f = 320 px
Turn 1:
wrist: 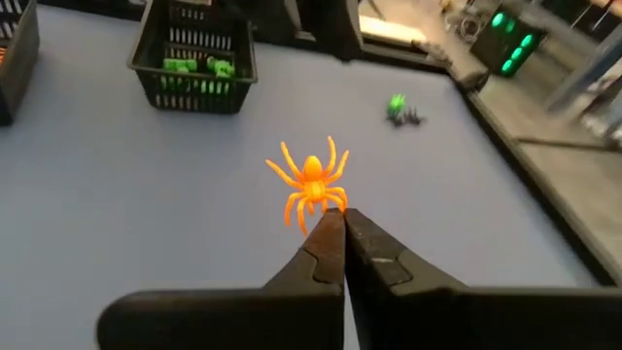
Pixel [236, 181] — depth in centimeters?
28.0
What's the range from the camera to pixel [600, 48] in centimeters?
245.1
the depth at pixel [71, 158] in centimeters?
25.1
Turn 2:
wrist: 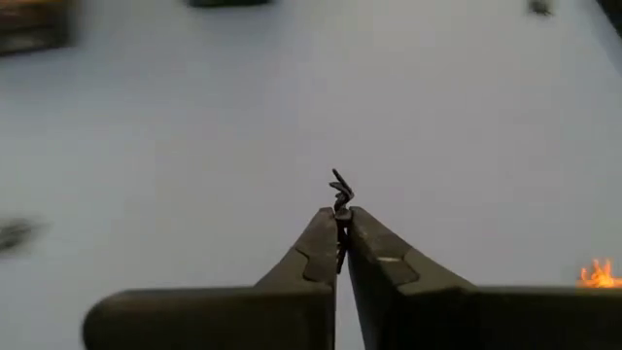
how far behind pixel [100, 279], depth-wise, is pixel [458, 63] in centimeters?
8.7
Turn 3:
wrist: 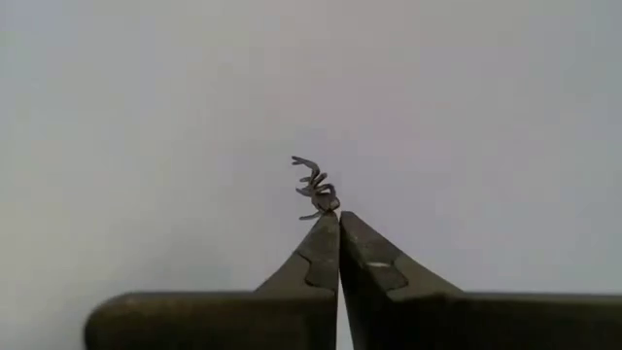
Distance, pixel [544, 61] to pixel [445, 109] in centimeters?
4.9
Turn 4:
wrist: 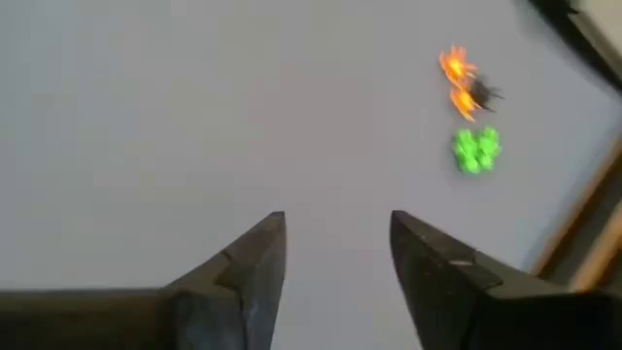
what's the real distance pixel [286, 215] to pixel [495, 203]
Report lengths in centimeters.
18.5
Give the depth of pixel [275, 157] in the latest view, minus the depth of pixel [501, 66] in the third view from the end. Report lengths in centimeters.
-5.5
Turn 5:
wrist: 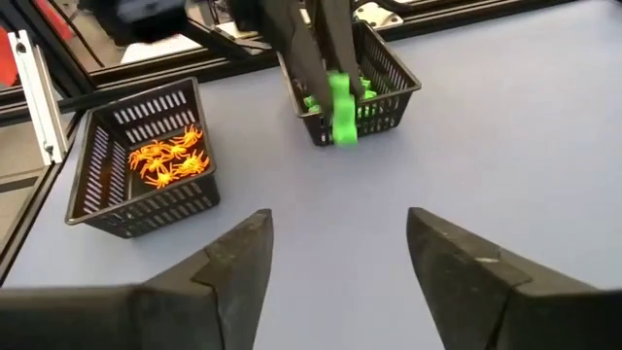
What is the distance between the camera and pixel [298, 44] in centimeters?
14.8
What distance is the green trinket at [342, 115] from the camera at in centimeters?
15.7
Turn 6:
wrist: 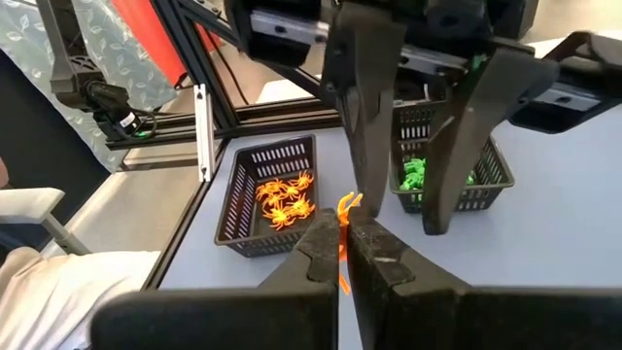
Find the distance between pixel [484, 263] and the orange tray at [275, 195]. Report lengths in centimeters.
24.8
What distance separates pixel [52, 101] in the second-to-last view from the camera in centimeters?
36.3
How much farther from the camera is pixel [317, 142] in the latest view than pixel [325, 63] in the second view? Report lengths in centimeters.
20.7
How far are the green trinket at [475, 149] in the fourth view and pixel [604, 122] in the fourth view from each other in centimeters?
15.9
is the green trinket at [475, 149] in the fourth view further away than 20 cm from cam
yes
